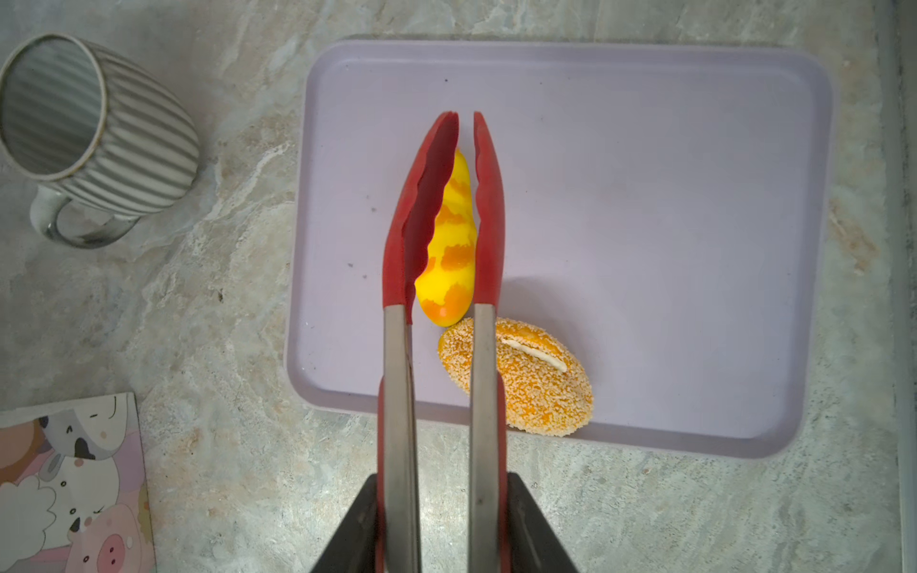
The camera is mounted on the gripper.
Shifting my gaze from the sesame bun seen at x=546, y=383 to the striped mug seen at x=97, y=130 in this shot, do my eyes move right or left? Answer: left
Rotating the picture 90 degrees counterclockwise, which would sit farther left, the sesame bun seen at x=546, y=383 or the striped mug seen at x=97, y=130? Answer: the striped mug
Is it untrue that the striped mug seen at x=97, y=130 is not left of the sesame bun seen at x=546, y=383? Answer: yes
